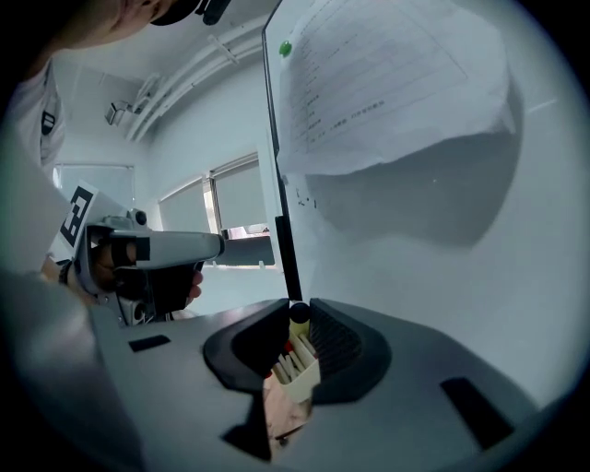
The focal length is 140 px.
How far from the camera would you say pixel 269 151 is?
1.007 metres

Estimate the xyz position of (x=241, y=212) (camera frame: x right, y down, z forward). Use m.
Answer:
(-0.574, -0.200, 1.352)

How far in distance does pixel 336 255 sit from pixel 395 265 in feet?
0.223

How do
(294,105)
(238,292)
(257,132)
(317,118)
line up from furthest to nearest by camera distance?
(238,292) → (257,132) → (294,105) → (317,118)

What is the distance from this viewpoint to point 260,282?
3.546 ft

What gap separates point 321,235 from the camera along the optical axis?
0.559 feet

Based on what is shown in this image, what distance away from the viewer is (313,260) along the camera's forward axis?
0.196m

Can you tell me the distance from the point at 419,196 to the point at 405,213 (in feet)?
0.050

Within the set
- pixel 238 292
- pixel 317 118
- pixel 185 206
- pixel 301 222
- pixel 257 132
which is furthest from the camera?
pixel 185 206

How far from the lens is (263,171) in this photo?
1050 mm

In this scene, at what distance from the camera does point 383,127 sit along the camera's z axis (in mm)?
63

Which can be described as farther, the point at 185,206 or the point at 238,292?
the point at 185,206

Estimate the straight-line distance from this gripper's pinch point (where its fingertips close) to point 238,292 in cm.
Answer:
130.3

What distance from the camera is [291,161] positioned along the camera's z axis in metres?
0.133

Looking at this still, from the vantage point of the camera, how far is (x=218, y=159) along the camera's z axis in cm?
119.3

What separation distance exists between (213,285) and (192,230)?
2.765 ft

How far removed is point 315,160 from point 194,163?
184.6cm

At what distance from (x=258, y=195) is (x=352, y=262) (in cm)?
125.7

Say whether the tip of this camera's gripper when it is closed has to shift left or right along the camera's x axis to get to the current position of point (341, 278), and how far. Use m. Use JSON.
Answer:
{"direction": "right", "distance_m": 0.058}

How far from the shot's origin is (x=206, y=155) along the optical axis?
48.53 inches

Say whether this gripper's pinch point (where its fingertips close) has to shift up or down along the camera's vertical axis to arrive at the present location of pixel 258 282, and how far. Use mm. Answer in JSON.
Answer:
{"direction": "down", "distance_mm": 363}

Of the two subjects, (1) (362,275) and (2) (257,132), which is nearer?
(1) (362,275)

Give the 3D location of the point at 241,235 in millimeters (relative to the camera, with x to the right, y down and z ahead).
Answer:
(-585, 36, 1408)

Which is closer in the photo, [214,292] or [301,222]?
[301,222]

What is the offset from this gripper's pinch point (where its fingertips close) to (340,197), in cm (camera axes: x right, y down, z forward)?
(4.9, -8.7, 2.5)

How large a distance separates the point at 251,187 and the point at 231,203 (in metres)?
0.293

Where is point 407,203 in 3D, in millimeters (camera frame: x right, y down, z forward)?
(75, -20, 79)
